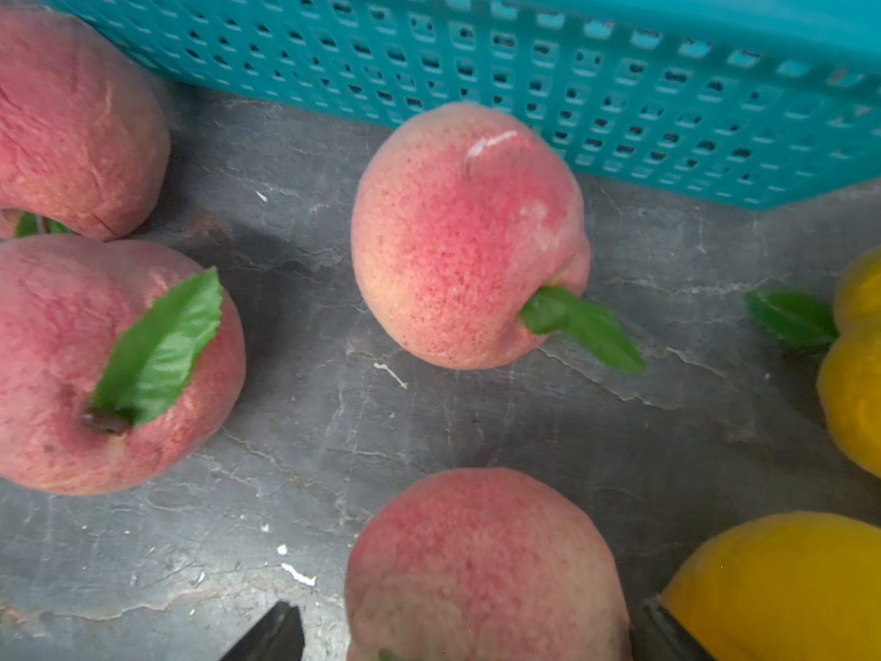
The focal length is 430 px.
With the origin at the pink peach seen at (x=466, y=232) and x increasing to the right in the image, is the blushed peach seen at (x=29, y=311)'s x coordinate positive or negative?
negative
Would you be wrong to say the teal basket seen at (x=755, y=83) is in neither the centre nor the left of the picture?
no
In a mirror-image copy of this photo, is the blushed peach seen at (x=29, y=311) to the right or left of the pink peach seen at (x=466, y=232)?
right
